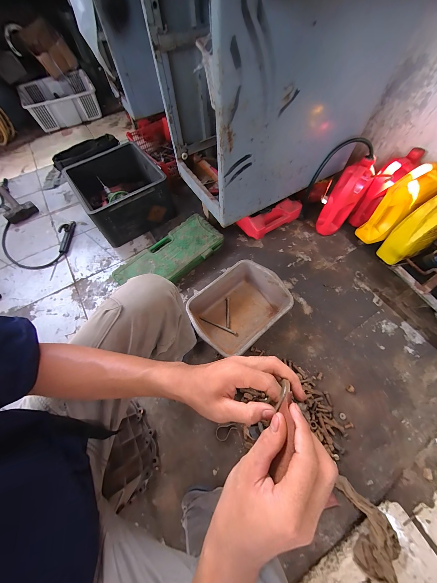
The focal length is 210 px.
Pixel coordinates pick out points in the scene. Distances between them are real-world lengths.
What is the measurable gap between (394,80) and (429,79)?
12.3 centimetres

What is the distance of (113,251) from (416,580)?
4.759 ft

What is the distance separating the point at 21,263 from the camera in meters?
0.957

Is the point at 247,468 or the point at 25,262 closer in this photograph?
the point at 247,468

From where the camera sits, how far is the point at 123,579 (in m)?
0.267

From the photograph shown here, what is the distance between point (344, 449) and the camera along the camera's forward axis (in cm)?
61.9

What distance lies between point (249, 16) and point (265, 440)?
0.658 m

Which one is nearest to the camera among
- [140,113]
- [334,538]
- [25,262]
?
[334,538]

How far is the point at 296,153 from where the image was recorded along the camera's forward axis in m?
0.701

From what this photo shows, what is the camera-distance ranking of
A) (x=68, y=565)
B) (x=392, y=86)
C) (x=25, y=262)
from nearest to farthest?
(x=68, y=565) < (x=392, y=86) < (x=25, y=262)

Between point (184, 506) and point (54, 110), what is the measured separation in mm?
2106

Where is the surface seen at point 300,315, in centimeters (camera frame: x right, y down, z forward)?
(32.8, 9.4, 82.3)

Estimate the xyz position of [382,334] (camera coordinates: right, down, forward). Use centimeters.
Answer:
(62.2, 16.1, 78.2)

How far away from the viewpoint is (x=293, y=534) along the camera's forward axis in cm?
15.1

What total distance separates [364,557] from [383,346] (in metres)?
0.579

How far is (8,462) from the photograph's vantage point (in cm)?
22.1

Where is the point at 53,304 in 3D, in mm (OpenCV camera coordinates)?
(-699, 55, 871)

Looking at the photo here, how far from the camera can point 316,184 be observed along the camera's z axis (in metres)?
0.968

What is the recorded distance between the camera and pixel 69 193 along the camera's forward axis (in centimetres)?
115.8

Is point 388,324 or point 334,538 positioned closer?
point 334,538

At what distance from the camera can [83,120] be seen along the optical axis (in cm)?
147.5

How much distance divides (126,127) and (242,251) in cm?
137.8

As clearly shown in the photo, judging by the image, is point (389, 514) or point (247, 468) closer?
point (247, 468)
